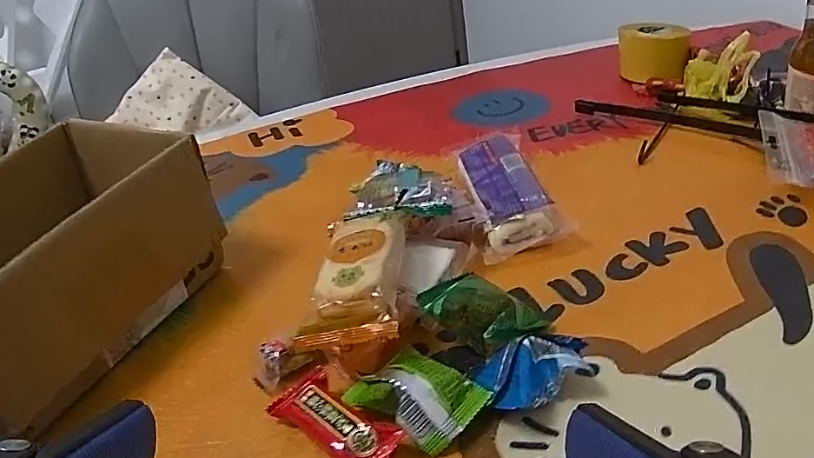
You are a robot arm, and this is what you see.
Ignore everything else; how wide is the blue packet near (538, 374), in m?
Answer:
0.044 m
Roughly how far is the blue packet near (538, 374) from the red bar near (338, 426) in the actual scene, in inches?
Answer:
3.8 in
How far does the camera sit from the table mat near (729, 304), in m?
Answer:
0.330 m
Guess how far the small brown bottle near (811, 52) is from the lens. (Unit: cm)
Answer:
45.7 cm
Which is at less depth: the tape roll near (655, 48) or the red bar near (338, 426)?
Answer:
the red bar
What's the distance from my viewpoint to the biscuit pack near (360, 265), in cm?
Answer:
32.3 cm
